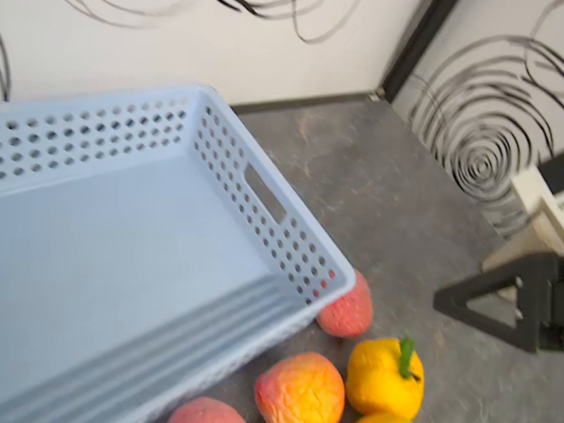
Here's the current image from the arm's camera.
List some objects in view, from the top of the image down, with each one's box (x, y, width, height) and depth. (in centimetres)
pink peach: [317, 270, 57, 68], 41.9 cm
yellow fruit: [346, 339, 78, 81], 37.8 cm

